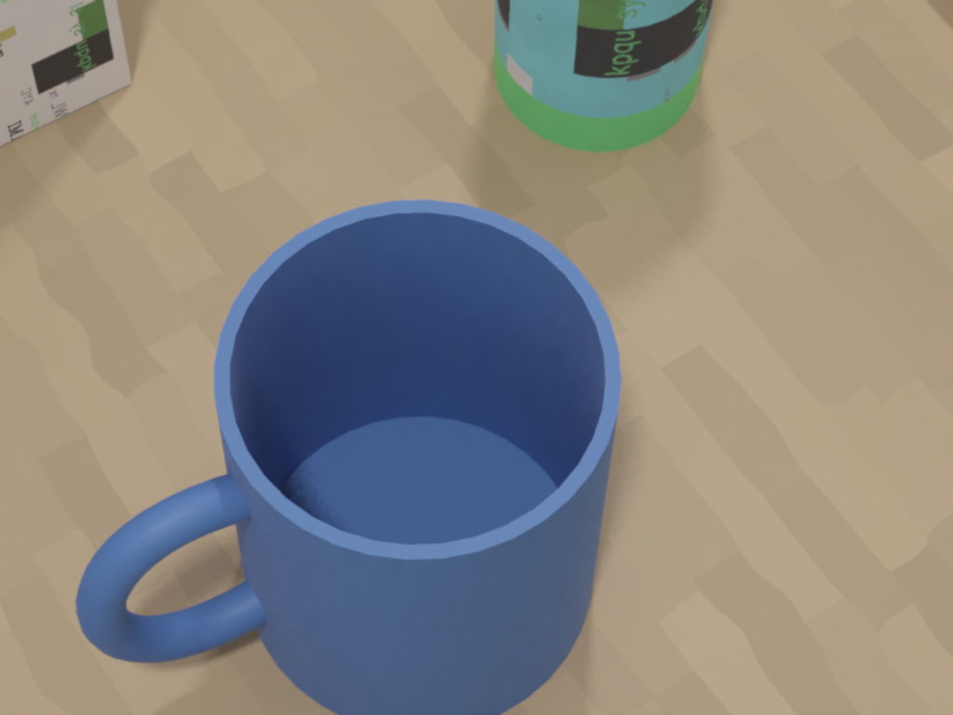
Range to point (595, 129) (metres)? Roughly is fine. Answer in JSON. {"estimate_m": 0.60}
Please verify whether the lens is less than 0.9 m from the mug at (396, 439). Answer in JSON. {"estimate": true}
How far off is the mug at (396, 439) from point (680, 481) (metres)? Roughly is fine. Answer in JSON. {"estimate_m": 0.07}
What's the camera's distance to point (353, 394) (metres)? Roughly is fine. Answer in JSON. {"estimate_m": 0.56}
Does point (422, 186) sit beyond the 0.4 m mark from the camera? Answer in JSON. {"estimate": true}
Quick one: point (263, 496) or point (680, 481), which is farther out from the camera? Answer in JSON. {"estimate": "point (680, 481)"}
